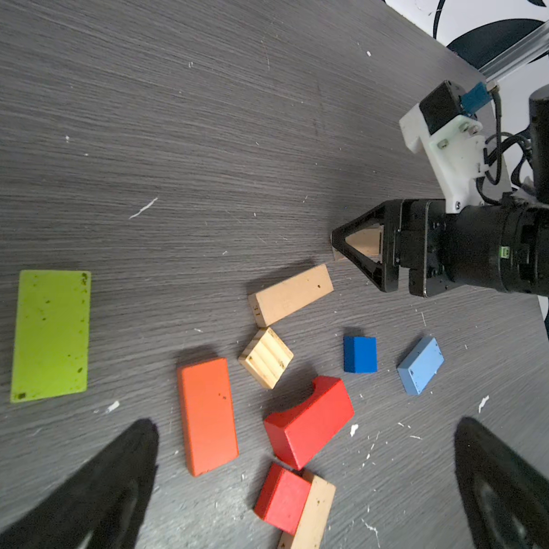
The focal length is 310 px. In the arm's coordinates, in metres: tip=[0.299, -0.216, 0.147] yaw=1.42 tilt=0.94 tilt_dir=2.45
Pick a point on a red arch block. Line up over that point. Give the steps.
Red arch block: pixel (301, 427)
Going straight down, the gripper lands at: (186, 402)
Offset right in the image ~ 0.076 m
Offset up in the image ~ -0.019 m
Image right, in the arm's axes = (cos(yaw), sin(yaw)) = (cos(1.42), sin(1.42)) = (0.150, 0.989)
Image up, in the arm's axes = (-sin(yaw), cos(yaw)) = (-0.989, 0.150)
Move = offset right * image right + offset up * image up = 0.076 * (0.150, 0.989) + (-0.019) * (-0.989, 0.150) = (0.030, 0.072) m
Goal = tip + move = (0.299, -0.216) + (0.030, 0.072) = (0.329, -0.144) m
Distance to move = sqrt(0.030**2 + 0.072**2) = 0.078 m
Lined up already (within 0.02 m)? 0.078 >= 0.02, so no
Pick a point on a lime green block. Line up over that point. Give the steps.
Lime green block: pixel (51, 341)
Going straight down, the gripper lands at: (186, 402)
Offset right in the image ~ -0.071 m
Offset up in the image ~ 0.032 m
Image right, in the arm's axes = (cos(yaw), sin(yaw)) = (cos(1.42), sin(1.42)) = (0.150, 0.989)
Image up, in the arm's axes = (-sin(yaw), cos(yaw)) = (-0.989, 0.150)
Move = offset right * image right + offset up * image up = -0.071 * (0.150, 0.989) + 0.032 * (-0.989, 0.150) = (-0.042, -0.065) m
Goal = tip + move = (0.299, -0.216) + (-0.042, -0.065) = (0.257, -0.281) m
Distance to move = sqrt((-0.042)**2 + (-0.065)**2) = 0.077 m
Lined up already (within 0.02 m)? 0.077 >= 0.02, so no
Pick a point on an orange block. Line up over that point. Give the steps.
Orange block: pixel (204, 380)
Going straight down, the gripper lands at: (186, 402)
Offset right in the image ~ 0.010 m
Offset up in the image ~ 0.012 m
Image right, in the arm's axes = (cos(yaw), sin(yaw)) = (cos(1.42), sin(1.42)) = (0.150, 0.989)
Image up, in the arm's axes = (-sin(yaw), cos(yaw)) = (-0.989, 0.150)
Move = offset right * image right + offset up * image up = 0.010 * (0.150, 0.989) + 0.012 * (-0.989, 0.150) = (-0.010, 0.012) m
Goal = tip + move = (0.299, -0.216) + (-0.010, 0.012) = (0.289, -0.204) m
Distance to move = sqrt((-0.010)**2 + 0.012**2) = 0.016 m
Lined up already (within 0.02 m)? 0.016 < 0.02, so yes
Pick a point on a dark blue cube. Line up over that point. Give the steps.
Dark blue cube: pixel (359, 347)
Going straight down, the gripper lands at: (186, 402)
Offset right in the image ~ 0.150 m
Offset up in the image ~ 0.034 m
Image right, in the arm's axes = (cos(yaw), sin(yaw)) = (cos(1.42), sin(1.42)) = (0.150, 0.989)
Image up, in the arm's axes = (-sin(yaw), cos(yaw)) = (-0.989, 0.150)
Move = offset right * image right + offset up * image up = 0.150 * (0.150, 0.989) + 0.034 * (-0.989, 0.150) = (-0.011, 0.153) m
Goal = tip + move = (0.299, -0.216) + (-0.011, 0.153) = (0.288, -0.063) m
Distance to move = sqrt((-0.011)**2 + 0.153**2) = 0.153 m
Lined up already (within 0.02 m)? 0.153 >= 0.02, so no
